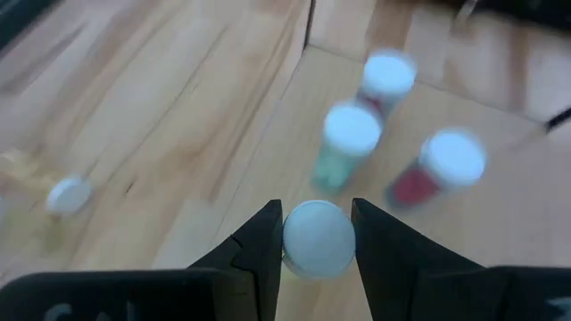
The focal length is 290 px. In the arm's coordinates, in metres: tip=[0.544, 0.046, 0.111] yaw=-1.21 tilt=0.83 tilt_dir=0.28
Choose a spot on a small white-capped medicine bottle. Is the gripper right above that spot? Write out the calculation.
Small white-capped medicine bottle: pixel (318, 238)
Going straight down, the gripper lands at: (315, 213)
Gap right in the image: about -0.001 m
Gap up in the image: about -0.011 m
Image right, in the arm's axes = (cos(yaw), sin(yaw)) = (cos(-1.21), sin(-1.21)) = (0.353, -0.936)
Image up, in the arm's axes = (-sin(yaw), cos(yaw)) = (0.936, 0.353)
Move = gap right * image right + gap up * image up = -0.001 * (0.353, -0.936) + (-0.011) * (0.936, 0.353) = (-0.011, -0.003) m
Goal = tip + move = (0.544, 0.046) + (-0.011, -0.003) = (0.533, 0.043) m
Distance to move = sqrt((-0.011)^2 + (-0.003)^2) = 0.011 m
Lined up (within 0.02 m)? 0.011 < 0.02, so yes
